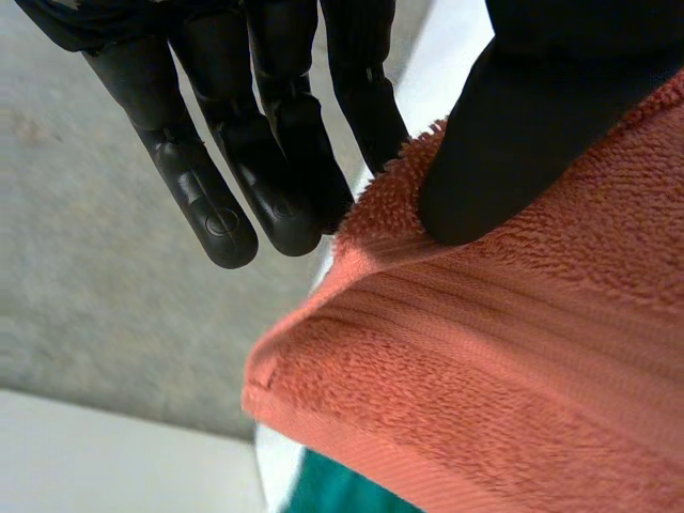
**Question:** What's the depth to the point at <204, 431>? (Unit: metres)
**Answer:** I'd estimate 0.624 metres.

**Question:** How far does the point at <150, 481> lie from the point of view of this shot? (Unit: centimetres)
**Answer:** Close to 47.5 centimetres.

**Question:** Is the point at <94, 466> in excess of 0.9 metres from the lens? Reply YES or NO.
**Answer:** NO.

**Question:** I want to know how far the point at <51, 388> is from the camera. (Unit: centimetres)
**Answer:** The camera is 55.3 centimetres from the point at <51, 388>.

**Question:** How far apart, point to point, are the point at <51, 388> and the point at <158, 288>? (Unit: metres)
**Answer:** Roughly 0.190 metres.

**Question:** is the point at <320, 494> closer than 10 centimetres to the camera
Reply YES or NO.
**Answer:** NO.

